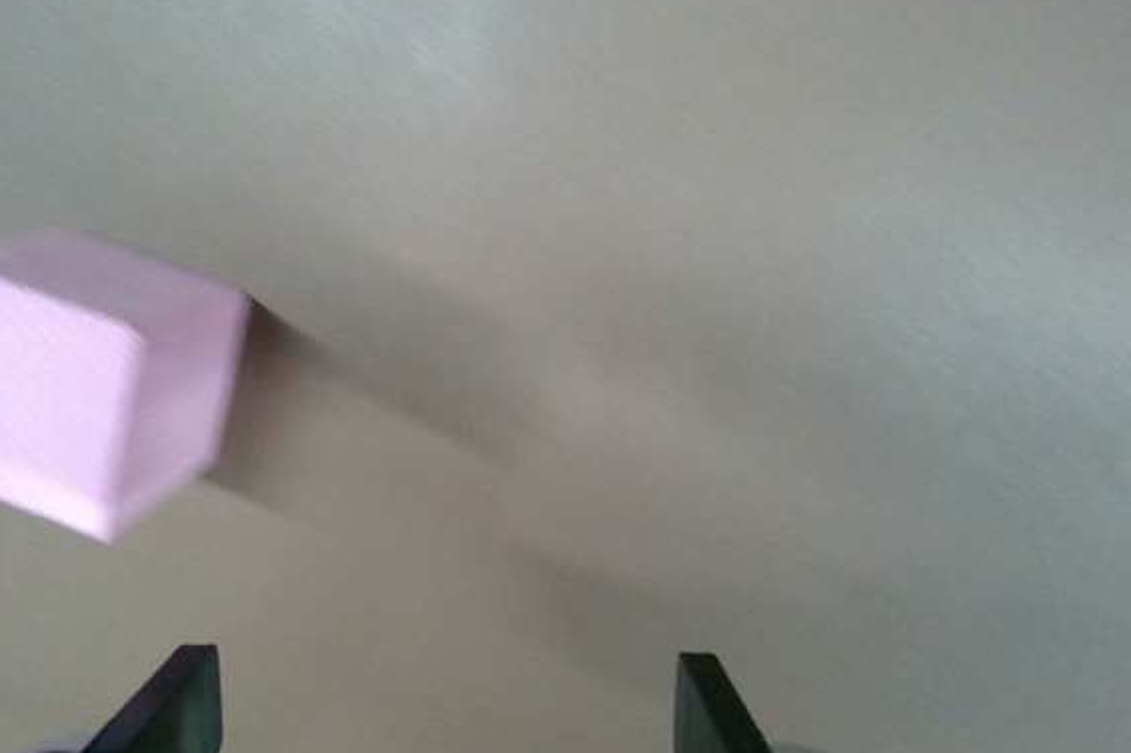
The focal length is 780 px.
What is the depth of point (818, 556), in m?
0.244
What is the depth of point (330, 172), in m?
0.229
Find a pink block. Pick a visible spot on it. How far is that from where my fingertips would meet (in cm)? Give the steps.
Where the fingertips would meet: pixel (449, 690), depth ≈ 16.4 cm
Pink block: pixel (72, 360), depth ≈ 19.1 cm
Forward = object depth − fingertip depth = 19.1 − 16.4 = 2.7 cm
Right of the fingertips ≈ -9.5 cm
Down from the fingertips ≈ -7.2 cm
Total distance = √(forward² + right² + down²) = √(2.7² + (-9.5)² + (-7.2)²) = 12.2 cm
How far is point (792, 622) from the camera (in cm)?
25.2
